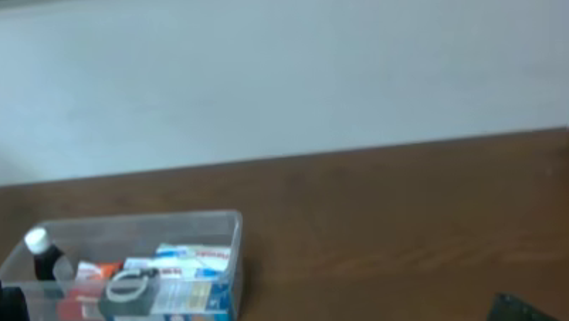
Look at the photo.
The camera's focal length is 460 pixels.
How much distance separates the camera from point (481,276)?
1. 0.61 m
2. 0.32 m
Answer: 1
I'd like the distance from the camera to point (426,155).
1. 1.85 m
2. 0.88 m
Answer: 2
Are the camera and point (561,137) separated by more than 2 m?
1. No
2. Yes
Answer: 1
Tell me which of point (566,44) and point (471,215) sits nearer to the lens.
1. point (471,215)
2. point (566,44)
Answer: 1
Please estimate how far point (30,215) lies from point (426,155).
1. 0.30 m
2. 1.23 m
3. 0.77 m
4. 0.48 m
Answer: 3
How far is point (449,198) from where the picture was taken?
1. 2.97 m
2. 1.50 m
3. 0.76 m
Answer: 3
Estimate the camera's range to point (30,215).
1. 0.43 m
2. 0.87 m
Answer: 2
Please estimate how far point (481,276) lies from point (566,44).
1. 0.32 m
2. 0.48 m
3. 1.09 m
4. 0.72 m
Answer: 2
